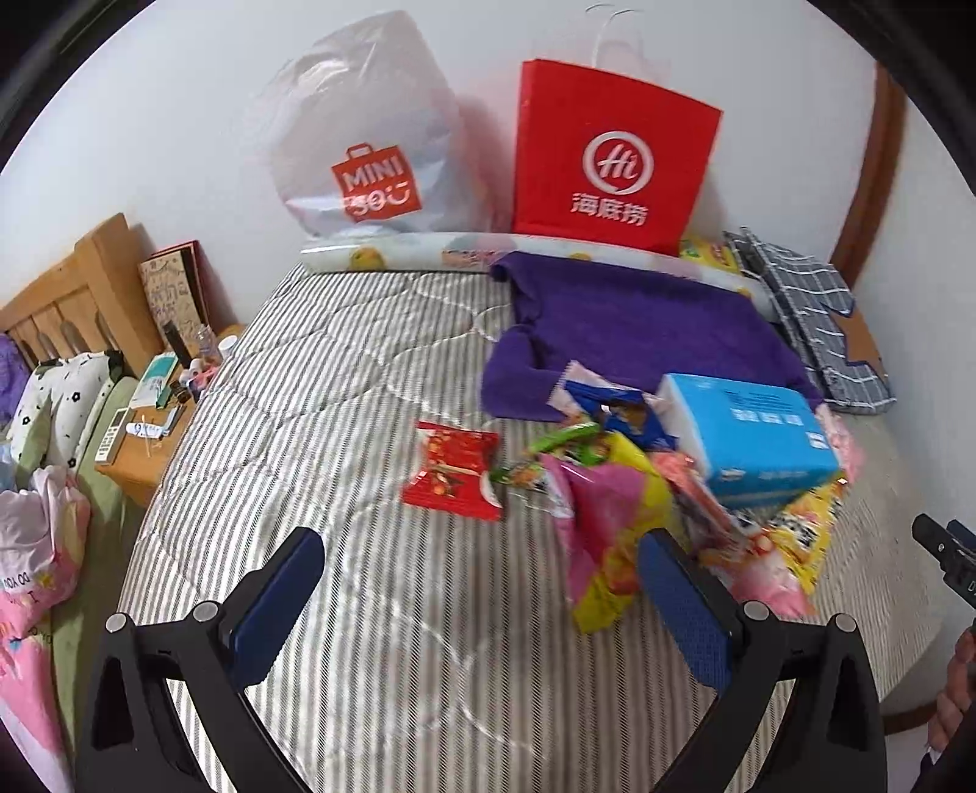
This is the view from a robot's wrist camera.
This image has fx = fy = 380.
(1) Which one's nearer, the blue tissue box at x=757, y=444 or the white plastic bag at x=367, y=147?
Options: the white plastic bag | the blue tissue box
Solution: the blue tissue box
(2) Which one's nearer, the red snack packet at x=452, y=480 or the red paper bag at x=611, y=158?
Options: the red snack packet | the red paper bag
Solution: the red snack packet
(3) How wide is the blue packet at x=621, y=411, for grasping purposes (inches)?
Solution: 1.0 in.
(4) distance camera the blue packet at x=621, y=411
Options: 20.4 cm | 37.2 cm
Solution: 20.4 cm
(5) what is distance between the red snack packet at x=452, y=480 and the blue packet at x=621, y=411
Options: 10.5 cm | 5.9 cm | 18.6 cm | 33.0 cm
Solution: 10.5 cm
